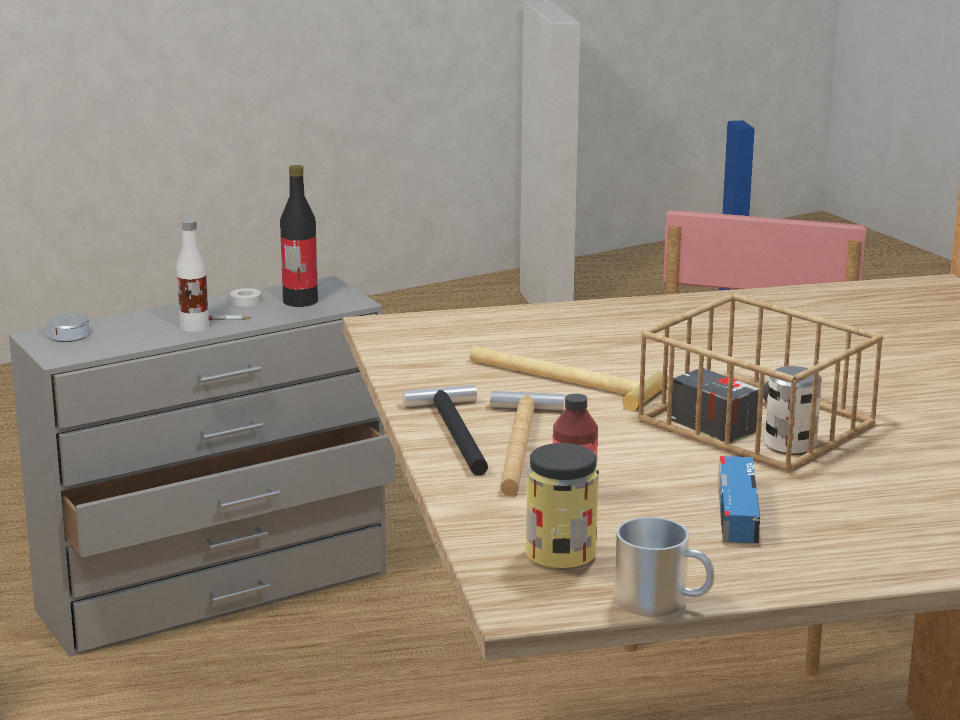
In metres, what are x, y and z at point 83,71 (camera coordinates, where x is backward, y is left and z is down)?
(-5.293, 1.123, -0.817)

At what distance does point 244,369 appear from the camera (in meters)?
3.855

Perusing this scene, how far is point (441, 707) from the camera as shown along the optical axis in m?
3.737

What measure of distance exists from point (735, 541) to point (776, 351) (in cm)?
69.8

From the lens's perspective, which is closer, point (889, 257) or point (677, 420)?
point (677, 420)

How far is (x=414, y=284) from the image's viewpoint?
20.008 feet

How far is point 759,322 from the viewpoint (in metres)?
2.849

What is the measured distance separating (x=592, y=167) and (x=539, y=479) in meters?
4.106

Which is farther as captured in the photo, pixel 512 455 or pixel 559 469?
pixel 512 455

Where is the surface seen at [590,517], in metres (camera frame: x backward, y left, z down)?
(-2.320, -0.137, 0.196)

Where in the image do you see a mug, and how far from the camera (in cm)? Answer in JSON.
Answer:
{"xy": [655, 567], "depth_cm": 220.3}

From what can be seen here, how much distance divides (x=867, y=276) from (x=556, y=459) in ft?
13.481

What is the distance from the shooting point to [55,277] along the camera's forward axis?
5.450m

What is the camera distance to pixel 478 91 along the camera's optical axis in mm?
5987

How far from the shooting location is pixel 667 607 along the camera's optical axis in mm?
2226

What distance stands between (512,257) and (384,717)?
2.787m

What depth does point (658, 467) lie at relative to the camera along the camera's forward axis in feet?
8.598

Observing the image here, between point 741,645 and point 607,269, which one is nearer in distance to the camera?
point 741,645
